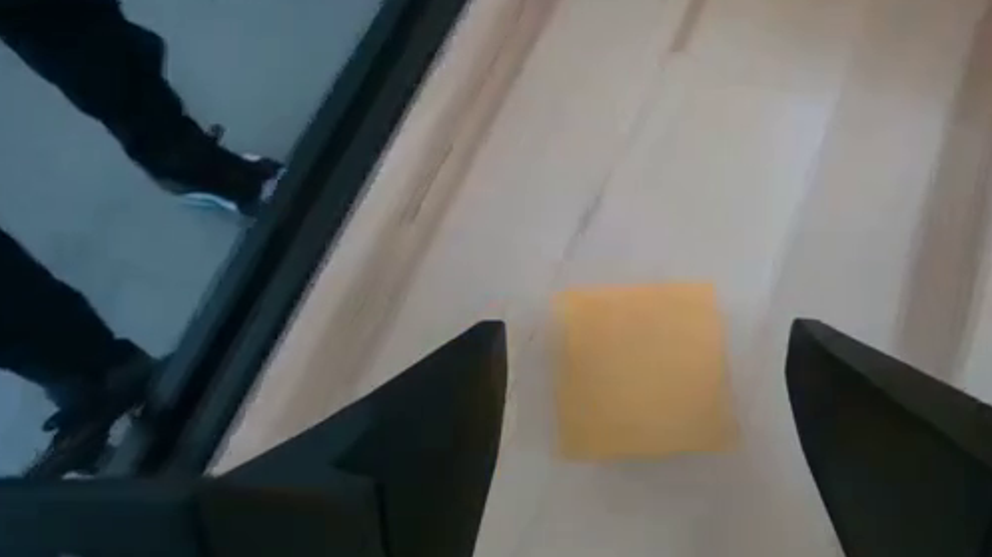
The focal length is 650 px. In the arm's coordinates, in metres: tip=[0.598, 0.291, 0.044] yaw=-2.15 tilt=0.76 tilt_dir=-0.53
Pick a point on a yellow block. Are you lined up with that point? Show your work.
Yellow block: at (645, 402)
Spot straight below the gripper: (640, 388)
Error right in the picture ≈ 0.002 m
Error up in the picture ≈ -0.003 m
Picture right, in the arm's axes = (cos(yaw), sin(yaw)) = (cos(-2.15), sin(-2.15)) = (-0.547, -0.837)
Picture up, in the arm's axes = (-sin(yaw), cos(yaw)) = (0.837, -0.547)
Move = error right * picture right + error up * picture up = 0.002 * (-0.547, -0.837) + (-0.003) * (0.837, -0.547) = (-0.004, 0.000) m
Goal = tip + move = (0.598, 0.291) + (-0.004, 0.000) = (0.594, 0.291) m
Distance to move = sqrt((-0.004)^2 + 0.000^2) = 0.004 m
Lined up (within 0.02 m)? 0.004 < 0.02, so yes
